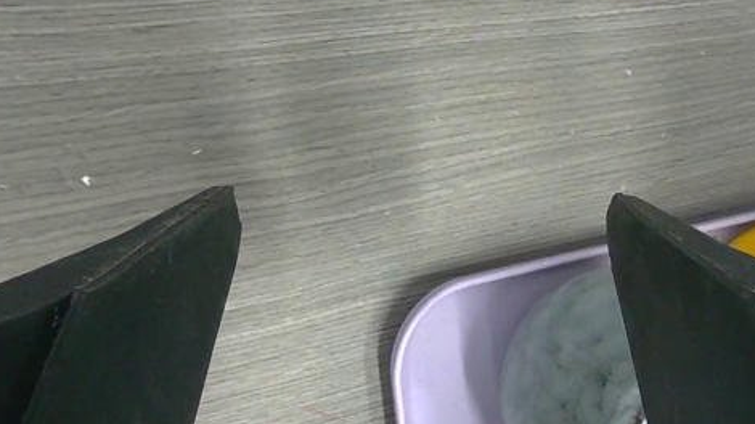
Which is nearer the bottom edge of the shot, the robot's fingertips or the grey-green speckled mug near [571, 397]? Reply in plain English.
The grey-green speckled mug near [571, 397] is nearer the bottom of the shot than the robot's fingertips.
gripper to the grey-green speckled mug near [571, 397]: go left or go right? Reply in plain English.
Measured against the claw, the grey-green speckled mug near [571, 397] lies right.
